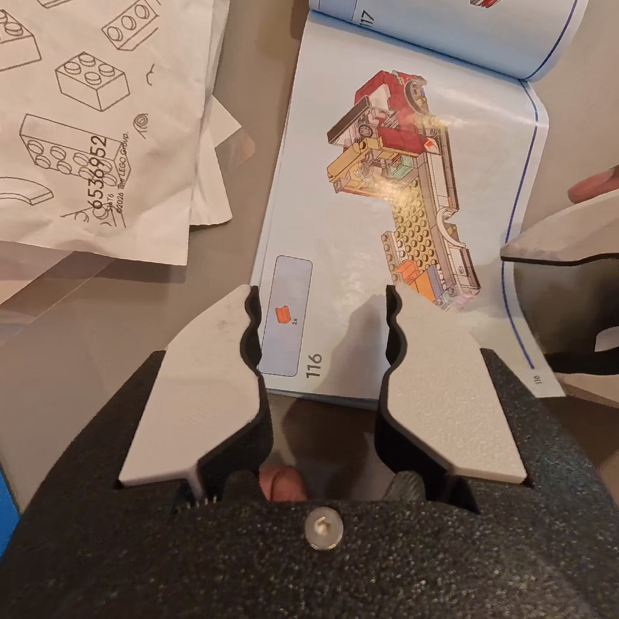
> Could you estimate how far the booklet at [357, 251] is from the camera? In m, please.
about 0.156 m
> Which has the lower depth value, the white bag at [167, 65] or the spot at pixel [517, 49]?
the white bag at [167, 65]
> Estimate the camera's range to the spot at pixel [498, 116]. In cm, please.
about 16.7 cm
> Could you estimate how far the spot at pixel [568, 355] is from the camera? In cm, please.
about 12.9 cm
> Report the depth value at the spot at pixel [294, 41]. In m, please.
about 0.167 m
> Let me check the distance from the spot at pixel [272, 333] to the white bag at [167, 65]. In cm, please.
about 10.9 cm
